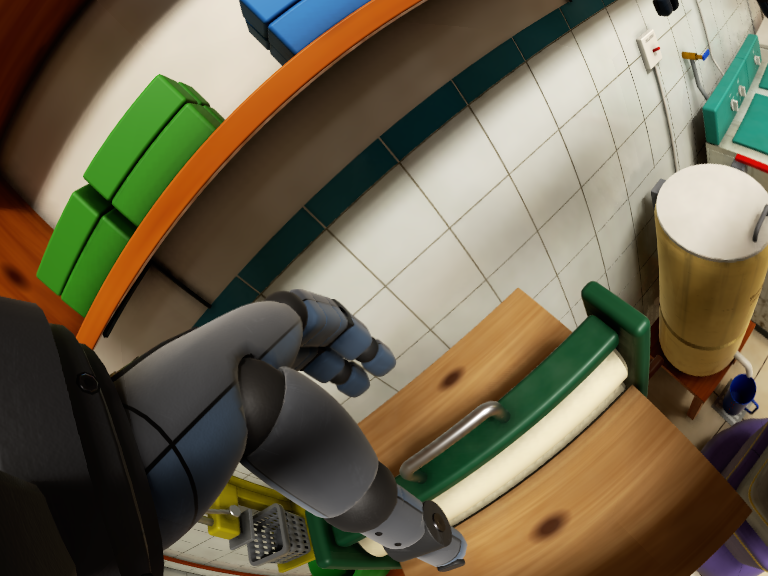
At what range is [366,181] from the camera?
493 mm

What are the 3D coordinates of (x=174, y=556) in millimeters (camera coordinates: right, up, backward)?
(-891, -1141, -913)

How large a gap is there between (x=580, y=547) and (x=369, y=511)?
1.377ft

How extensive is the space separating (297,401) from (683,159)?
4.056ft

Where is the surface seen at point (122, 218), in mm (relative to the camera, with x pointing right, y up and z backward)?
(-239, 64, -240)

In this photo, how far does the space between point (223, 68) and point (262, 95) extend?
0.838 feet

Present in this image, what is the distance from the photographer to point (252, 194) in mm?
449

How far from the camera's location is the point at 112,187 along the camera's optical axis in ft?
0.682

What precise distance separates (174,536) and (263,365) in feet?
0.141

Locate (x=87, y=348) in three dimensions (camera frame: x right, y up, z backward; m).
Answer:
(-0.054, -0.011, -0.044)

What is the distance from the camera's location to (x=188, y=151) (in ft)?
0.727

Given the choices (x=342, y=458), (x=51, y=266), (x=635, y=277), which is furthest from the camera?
(x=635, y=277)

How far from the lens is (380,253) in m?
0.560

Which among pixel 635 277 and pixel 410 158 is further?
pixel 635 277

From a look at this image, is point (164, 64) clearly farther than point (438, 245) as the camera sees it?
No

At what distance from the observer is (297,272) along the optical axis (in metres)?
0.529

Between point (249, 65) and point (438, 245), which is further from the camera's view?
point (438, 245)

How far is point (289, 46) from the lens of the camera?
0.207 meters

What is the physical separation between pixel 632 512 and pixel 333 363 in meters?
0.418

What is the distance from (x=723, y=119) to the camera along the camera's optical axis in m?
0.539

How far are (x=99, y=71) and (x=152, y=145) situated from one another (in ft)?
0.953

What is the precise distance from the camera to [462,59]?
437 millimetres

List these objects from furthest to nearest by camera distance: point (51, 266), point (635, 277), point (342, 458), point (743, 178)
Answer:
point (635, 277) > point (743, 178) > point (51, 266) > point (342, 458)
